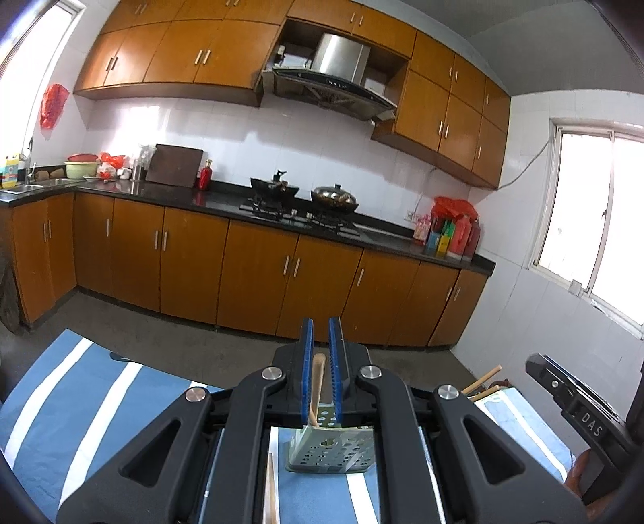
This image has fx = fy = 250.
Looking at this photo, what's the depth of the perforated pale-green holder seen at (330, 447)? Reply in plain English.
Maybe 0.24 metres.
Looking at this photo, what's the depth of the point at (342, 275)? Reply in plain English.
Maybe 1.44 metres.
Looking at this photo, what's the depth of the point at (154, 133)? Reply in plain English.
Maybe 1.41 metres.
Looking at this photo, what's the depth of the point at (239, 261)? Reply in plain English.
Maybe 1.30 metres.
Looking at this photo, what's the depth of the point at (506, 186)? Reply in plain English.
Maybe 1.60 metres.
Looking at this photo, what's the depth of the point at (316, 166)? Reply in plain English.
Maybe 1.74 metres.
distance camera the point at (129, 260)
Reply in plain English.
It's about 1.16 metres away.
